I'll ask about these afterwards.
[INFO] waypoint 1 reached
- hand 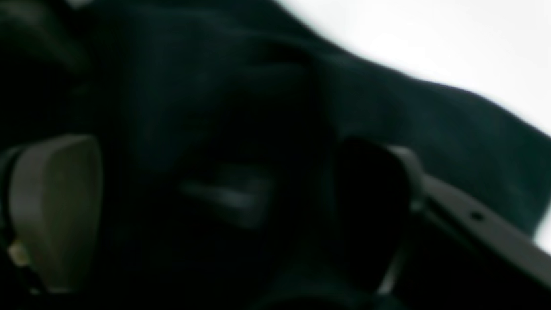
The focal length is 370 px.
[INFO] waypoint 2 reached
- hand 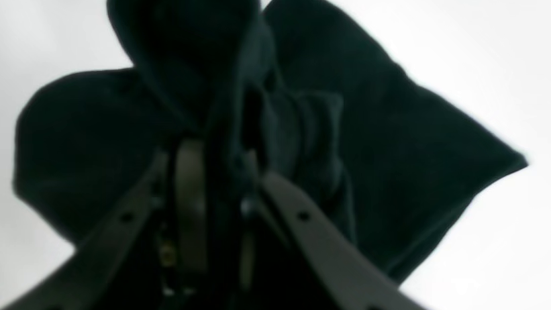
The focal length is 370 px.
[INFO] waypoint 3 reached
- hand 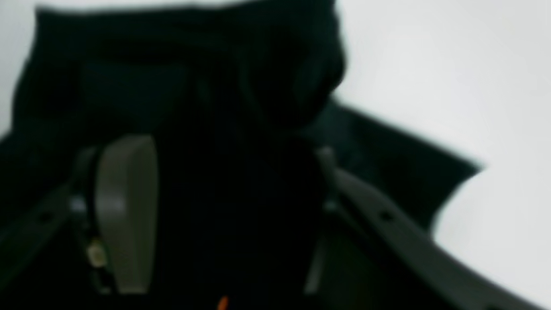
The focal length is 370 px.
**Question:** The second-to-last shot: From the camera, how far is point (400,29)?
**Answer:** ~29.8 centimetres

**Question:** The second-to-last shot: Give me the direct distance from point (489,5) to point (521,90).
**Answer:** ~7.2 centimetres

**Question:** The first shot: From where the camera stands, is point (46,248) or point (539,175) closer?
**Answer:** Point (46,248)

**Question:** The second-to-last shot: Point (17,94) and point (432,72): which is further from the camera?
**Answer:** Point (432,72)

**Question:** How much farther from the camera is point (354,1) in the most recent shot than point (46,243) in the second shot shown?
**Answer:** 8.2 centimetres

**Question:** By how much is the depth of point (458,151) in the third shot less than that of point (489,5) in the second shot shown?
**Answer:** 7.1 centimetres

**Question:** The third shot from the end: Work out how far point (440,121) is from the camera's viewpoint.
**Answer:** ~17.3 centimetres

